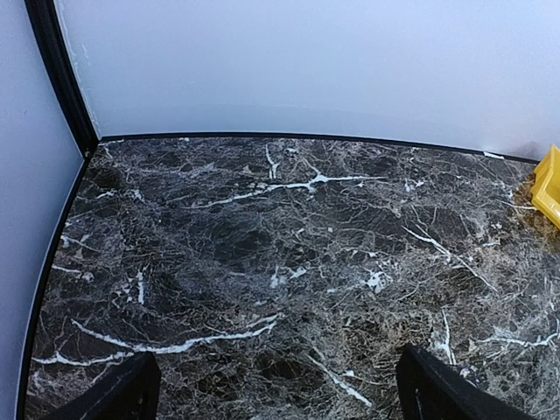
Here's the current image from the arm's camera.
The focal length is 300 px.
Out of the spot at column 337, row 58 and the spot at column 156, row 272, which one is the farther away? Answer in a sentence. Comparing the spot at column 337, row 58 with the spot at column 156, row 272, the object at greater depth is the spot at column 337, row 58.
Which is the more faraway one, the spot at column 245, row 206 or the spot at column 409, row 171? Answer in a sentence. Of the spot at column 245, row 206 and the spot at column 409, row 171, the one farther from the camera is the spot at column 409, row 171.
Distance of the spot at column 160, row 88 from the lens? Answer in a sentence. The image puts the spot at column 160, row 88 at a depth of 41.3 cm.
Order the spot at column 251, row 390 and the spot at column 384, row 108 by distance to the camera: which is closest? Answer in a sentence. For the spot at column 251, row 390 versus the spot at column 384, row 108, closer to the camera is the spot at column 251, row 390.
Judging from the image, how far is the spot at column 156, row 272 from the spot at column 251, row 390? Answer in a sentence. The Euclidean distance from the spot at column 156, row 272 to the spot at column 251, row 390 measures 16.4 cm.
Now find how far the spot at column 409, row 171 is from the spot at column 337, row 58. Answer in a sentence. From the spot at column 337, row 58 to the spot at column 409, row 171 it is 20.9 cm.
